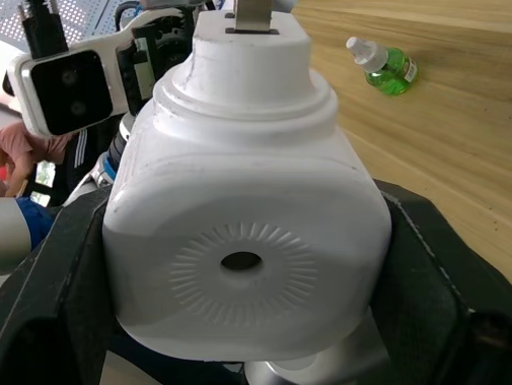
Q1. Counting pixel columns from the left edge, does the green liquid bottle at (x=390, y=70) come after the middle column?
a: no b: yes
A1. b

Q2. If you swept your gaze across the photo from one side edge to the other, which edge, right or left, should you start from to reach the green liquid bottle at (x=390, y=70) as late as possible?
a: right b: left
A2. b

